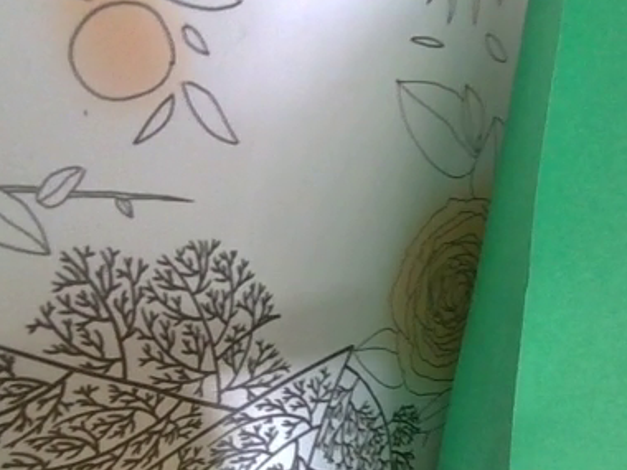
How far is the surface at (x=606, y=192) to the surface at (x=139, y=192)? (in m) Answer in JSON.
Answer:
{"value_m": 0.077}
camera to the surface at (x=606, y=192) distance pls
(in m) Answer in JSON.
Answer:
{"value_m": 0.109}
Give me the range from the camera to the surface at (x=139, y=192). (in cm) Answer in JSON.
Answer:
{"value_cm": 8.4}
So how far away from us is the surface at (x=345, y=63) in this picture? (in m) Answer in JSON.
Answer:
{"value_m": 0.100}
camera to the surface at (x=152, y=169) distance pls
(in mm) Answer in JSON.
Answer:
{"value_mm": 85}
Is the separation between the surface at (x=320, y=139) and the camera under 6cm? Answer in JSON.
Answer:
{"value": false}
